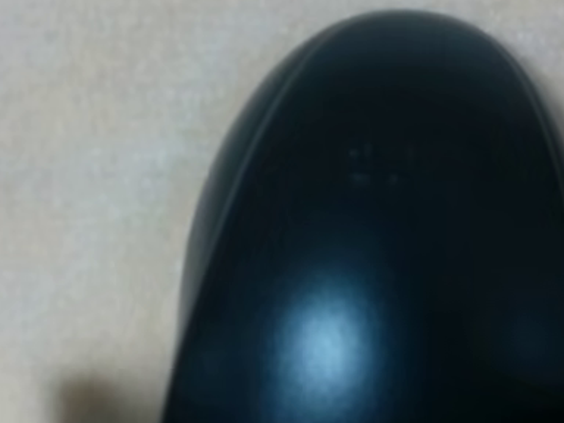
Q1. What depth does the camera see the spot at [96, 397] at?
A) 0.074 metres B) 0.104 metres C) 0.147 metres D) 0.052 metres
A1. C) 0.147 metres

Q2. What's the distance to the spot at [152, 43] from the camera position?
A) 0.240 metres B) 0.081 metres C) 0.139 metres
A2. C) 0.139 metres

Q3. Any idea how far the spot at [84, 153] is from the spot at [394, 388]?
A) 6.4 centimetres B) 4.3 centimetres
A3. A) 6.4 centimetres

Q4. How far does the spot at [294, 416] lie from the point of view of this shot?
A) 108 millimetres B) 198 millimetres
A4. A) 108 millimetres

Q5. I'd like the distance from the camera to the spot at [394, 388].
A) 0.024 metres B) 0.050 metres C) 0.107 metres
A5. C) 0.107 metres

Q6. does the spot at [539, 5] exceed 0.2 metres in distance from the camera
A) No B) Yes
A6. A) No

